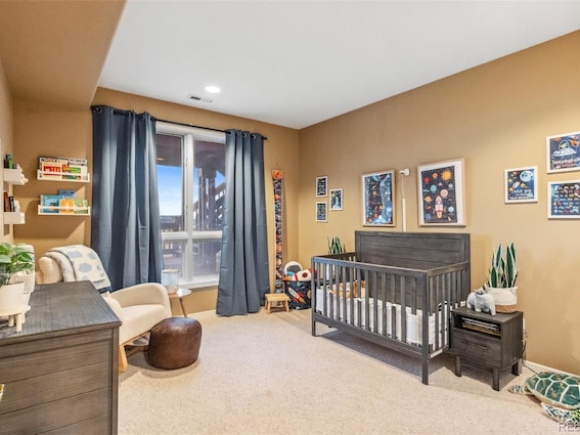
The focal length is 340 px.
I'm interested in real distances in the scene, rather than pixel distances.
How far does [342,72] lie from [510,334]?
2468 mm

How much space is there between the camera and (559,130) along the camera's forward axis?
2.46 m

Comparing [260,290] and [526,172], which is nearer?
[526,172]

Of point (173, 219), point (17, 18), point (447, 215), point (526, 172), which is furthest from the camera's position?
point (173, 219)

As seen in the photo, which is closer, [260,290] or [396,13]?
[396,13]

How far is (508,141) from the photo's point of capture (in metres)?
2.73

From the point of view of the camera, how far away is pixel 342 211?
428cm

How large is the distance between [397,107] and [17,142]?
3562mm

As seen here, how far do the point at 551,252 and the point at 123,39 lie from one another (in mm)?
3493

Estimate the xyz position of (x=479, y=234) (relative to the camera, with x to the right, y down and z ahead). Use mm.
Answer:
(1627, 150, 2919)

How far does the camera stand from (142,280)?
353 cm

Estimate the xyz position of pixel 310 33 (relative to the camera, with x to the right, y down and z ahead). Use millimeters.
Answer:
(145, -1291, 2408)

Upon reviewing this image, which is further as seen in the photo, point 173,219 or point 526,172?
point 173,219

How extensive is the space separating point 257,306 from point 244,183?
1529 millimetres

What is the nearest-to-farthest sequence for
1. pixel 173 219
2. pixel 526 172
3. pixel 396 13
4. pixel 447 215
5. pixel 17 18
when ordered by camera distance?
pixel 17 18
pixel 396 13
pixel 526 172
pixel 447 215
pixel 173 219

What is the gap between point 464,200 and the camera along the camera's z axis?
3007 millimetres

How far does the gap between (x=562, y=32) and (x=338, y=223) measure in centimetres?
273

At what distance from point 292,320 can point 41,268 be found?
96.3 inches

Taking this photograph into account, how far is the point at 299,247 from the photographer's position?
497 cm

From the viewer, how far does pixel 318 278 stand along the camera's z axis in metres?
3.51

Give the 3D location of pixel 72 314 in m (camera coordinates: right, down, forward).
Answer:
(-0.89, 0.40, 1.43)

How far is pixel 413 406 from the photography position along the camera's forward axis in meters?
2.16

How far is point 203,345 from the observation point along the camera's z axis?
3.20m
